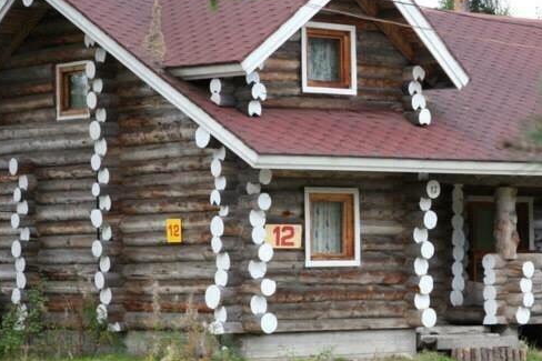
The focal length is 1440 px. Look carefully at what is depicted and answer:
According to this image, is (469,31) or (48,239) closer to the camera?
(48,239)

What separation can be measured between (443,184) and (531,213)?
3373 mm

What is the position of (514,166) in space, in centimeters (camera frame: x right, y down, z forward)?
(340, -20, 2001)

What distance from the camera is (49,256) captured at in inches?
938

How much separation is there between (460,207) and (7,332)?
25.6 feet

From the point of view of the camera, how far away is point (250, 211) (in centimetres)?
2025

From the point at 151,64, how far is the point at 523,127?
1844cm

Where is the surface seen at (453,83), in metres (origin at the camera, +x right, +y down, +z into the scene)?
(2.85, -1.51, 22.52)

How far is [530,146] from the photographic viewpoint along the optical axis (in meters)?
2.51

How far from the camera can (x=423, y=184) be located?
71.9 ft

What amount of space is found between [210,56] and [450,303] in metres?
6.55

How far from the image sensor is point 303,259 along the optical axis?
20.9 m

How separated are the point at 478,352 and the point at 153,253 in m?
5.08

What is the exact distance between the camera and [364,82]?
2247 centimetres

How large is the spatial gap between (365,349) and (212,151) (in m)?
3.82

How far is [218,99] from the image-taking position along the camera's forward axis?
67.9 ft

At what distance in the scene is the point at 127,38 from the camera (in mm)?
21573

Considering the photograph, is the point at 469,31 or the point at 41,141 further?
the point at 469,31

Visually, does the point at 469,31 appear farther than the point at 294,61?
Yes

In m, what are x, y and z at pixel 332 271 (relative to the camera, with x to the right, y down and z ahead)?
(0.90, 1.34, 21.15)

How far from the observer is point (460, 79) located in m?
22.3
